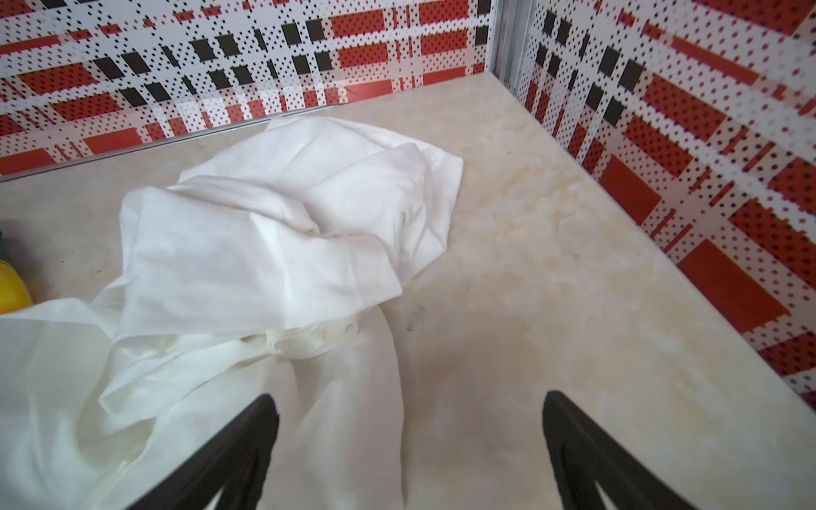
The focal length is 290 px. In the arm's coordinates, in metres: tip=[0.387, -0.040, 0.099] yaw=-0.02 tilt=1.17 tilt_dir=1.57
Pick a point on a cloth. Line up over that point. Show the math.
Cloth: at (290, 232)
Spot straight below the gripper: (418, 451)
Error right in the picture ≈ -0.069 m
Error up in the picture ≈ 0.092 m
Picture right, in the arm's axes = (cos(yaw), sin(yaw)) = (cos(-0.02), sin(-0.02)) = (1.000, -0.020)
Picture up, in the arm's axes = (-sin(yaw), cos(yaw)) = (0.020, 1.000)
Move = error right * picture right + error up * picture up = -0.069 * (1.000, -0.020) + 0.092 * (0.020, 1.000) = (-0.067, 0.093) m
Goal = tip + move = (0.387, -0.040) + (-0.067, 0.093) = (0.320, 0.053) m
Distance to move = sqrt((-0.067)^2 + 0.093^2) = 0.115 m
Already lined up (within 0.02 m)? 0.115 >= 0.02, so no
